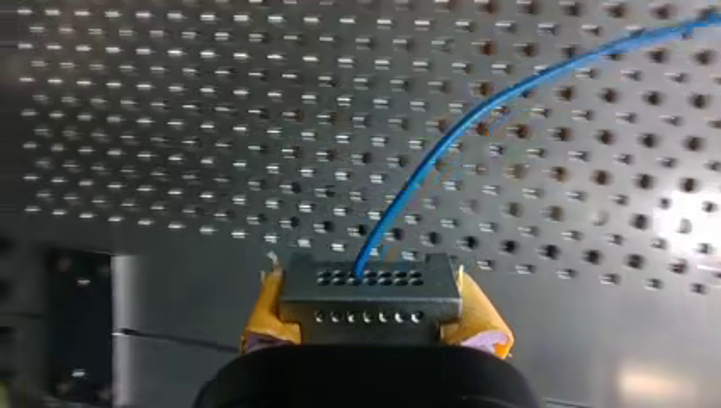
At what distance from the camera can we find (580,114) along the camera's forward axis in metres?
0.253

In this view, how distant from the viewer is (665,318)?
10.07 inches

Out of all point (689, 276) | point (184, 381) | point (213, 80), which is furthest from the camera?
point (184, 381)

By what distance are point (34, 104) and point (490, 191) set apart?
27.7 centimetres

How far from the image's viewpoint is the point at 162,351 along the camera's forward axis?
316mm

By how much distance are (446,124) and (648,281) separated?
0.127 m

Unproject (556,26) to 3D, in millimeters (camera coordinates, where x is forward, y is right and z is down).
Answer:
(251, 95, -94)

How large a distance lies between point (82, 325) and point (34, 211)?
0.078 m

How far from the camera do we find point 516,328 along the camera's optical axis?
0.271 meters

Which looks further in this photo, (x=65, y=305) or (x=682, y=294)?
(x=65, y=305)

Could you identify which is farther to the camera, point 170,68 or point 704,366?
point 170,68

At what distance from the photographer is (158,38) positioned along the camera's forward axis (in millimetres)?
293

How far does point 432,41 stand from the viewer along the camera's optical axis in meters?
0.263

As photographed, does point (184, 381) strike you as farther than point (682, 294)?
Yes

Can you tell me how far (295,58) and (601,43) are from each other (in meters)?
0.155

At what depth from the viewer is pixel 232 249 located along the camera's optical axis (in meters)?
0.299

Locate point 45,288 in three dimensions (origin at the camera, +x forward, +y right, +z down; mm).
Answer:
(324, -200, 44)

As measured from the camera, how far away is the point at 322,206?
285mm

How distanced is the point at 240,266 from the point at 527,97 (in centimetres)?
18.3

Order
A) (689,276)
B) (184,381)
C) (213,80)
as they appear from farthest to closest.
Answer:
(184,381)
(213,80)
(689,276)

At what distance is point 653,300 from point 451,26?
0.170 m

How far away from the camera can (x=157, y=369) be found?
1.043 ft

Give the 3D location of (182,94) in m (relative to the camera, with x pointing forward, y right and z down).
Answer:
(0.294, -0.103, -0.071)
